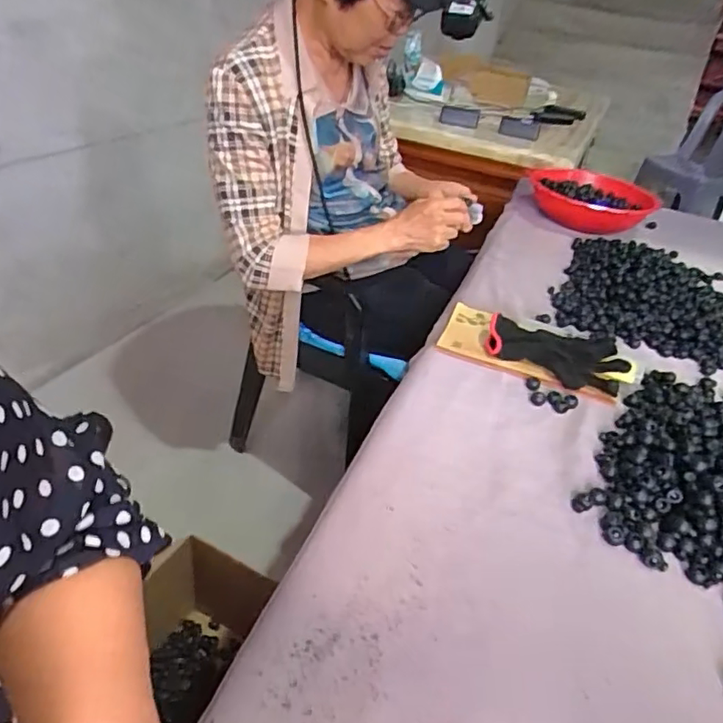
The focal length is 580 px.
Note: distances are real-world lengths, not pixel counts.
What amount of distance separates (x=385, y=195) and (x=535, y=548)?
0.708 metres

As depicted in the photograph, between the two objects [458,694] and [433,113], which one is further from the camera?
[433,113]

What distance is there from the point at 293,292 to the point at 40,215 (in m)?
0.637

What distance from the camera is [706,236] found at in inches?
52.61

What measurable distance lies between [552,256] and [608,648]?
2.464ft

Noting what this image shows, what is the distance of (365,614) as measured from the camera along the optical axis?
0.403 meters

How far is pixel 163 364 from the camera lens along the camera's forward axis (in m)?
1.586

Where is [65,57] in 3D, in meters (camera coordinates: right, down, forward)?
(-0.534, -0.547, 1.045)

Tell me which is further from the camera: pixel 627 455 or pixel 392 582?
pixel 627 455

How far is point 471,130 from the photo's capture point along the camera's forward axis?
6.733 ft

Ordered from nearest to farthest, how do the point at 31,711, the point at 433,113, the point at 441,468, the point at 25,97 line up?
the point at 31,711 < the point at 441,468 < the point at 25,97 < the point at 433,113

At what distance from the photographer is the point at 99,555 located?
30.2cm

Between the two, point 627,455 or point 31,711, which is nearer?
point 31,711

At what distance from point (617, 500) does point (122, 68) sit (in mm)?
1371

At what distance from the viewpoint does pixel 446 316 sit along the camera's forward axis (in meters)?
0.804

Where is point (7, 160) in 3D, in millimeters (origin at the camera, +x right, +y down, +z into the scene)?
(-675, -384, 1108)

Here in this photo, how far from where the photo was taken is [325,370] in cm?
106.9

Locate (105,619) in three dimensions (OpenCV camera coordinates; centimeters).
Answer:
(-12.5, 12.6, 28.4)

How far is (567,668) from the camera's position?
395 millimetres

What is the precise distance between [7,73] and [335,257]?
0.699 metres

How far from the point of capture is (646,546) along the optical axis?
1.571ft

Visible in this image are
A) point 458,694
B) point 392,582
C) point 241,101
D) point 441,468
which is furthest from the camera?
point 241,101

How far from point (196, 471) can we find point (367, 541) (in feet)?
2.884
